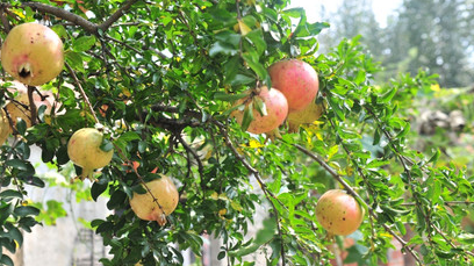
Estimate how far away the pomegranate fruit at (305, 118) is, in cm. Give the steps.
Edge pixels: (287, 125), (323, 107)
Actual size: about 8.5 cm
Size in pixels = sqrt((323 - 287)^2 + (125 - 107)^2) = 40 px
Focal length: about 540 px
Distance = focal length * actual size / size in pixels = 540 * 8.5 / 40 = 114.8 cm
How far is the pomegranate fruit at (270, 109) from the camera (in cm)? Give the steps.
Edge pixels: (237, 123), (283, 95)
Actual size: about 9.2 cm
Size in pixels = sqrt((283 - 237)^2 + (123 - 95)^2) = 54 px
Distance = focal length * actual size / size in pixels = 540 * 9.2 / 54 = 92.0 cm
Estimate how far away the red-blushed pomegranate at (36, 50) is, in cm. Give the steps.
Edge pixels: (0, 54), (64, 54)
Actual size: about 11.5 cm
Size in pixels = 64 - 0 = 64 px
Distance = focal length * actual size / size in pixels = 540 * 11.5 / 64 = 97.0 cm
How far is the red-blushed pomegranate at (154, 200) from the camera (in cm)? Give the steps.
Edge pixels: (169, 178), (139, 218)
Actual size: about 10.9 cm
Size in pixels = sqrt((169 - 139)^2 + (218 - 178)^2) = 50 px
Distance = focal length * actual size / size in pixels = 540 * 10.9 / 50 = 117.7 cm
